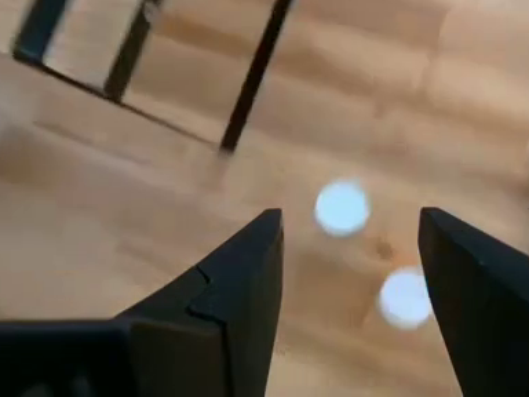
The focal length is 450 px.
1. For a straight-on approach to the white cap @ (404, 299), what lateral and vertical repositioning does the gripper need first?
Right: 4.3 centimetres, down: 12.8 centimetres.
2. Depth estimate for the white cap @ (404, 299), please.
27.5 centimetres.
